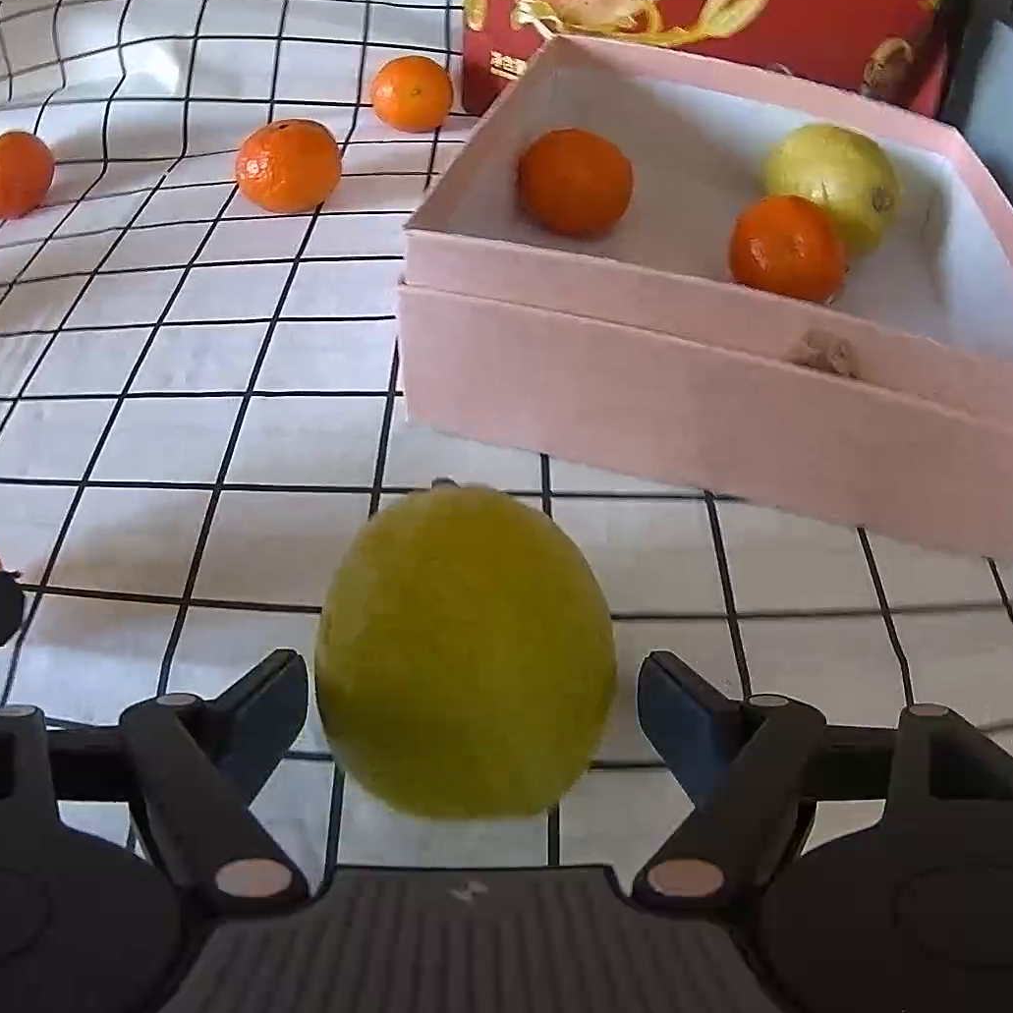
Input: Would the large yellow-green fruit at x=464, y=650 need a longer hook than the orange at x=573, y=176 to pull it in to the camera? Answer in JSON.
Output: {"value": "no"}
Input: If the camera may only move in a straight line, which of the large yellow-green fruit at x=464, y=650 or the orange at x=573, y=176 is the shorter trip to bump? Answer in JSON.
Output: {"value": "the large yellow-green fruit"}
